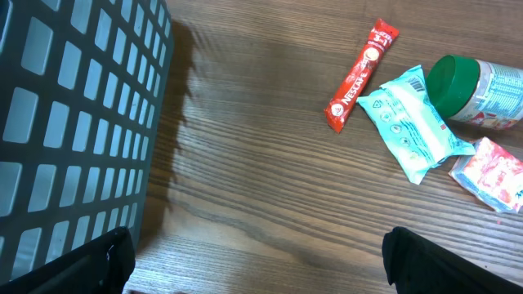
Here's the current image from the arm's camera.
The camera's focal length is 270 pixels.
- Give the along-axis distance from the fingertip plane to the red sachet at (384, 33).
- 29.3 cm
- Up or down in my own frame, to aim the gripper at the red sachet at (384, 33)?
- Up
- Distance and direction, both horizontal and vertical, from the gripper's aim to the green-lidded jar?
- 21.6 cm to the right and 1.0 cm up
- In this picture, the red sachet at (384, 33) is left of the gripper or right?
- Right
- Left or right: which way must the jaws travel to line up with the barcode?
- Right
